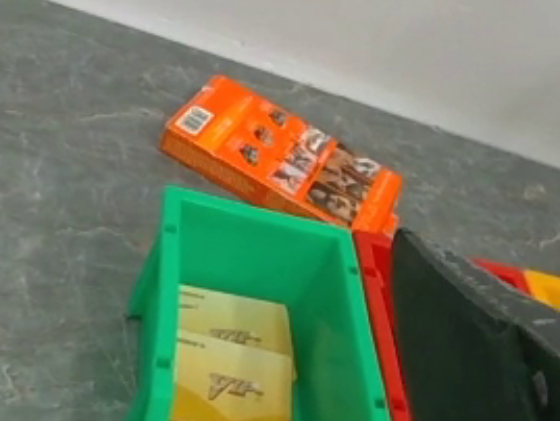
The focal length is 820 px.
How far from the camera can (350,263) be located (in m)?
0.487

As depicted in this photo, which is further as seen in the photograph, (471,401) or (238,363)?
(238,363)

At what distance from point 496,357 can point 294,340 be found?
0.416m

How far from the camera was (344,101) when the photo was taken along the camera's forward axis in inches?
30.46

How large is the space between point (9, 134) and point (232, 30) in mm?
272

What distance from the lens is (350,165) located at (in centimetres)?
65.6

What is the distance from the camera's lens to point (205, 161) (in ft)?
1.999

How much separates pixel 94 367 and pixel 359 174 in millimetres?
279

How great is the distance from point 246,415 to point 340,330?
71 millimetres

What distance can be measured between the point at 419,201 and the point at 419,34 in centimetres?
16.9

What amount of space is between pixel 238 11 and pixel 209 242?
0.330 meters

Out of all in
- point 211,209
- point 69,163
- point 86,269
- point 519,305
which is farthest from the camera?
point 69,163

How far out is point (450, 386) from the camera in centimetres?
12.3

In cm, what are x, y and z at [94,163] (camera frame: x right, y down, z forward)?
(-13.4, -3.4, 58.0)

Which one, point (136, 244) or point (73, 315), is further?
point (136, 244)

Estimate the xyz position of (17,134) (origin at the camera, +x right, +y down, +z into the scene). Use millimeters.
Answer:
(-189, -55, 571)

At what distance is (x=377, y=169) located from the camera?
665mm

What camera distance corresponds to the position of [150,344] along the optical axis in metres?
0.416

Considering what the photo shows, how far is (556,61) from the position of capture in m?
0.791

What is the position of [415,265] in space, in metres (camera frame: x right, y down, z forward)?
(0.022, 0.009, 0.139)

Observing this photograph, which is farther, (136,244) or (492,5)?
(492,5)

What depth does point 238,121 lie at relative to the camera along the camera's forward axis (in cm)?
64.2

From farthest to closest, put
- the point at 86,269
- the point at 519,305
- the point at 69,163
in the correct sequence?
the point at 69,163 > the point at 86,269 > the point at 519,305
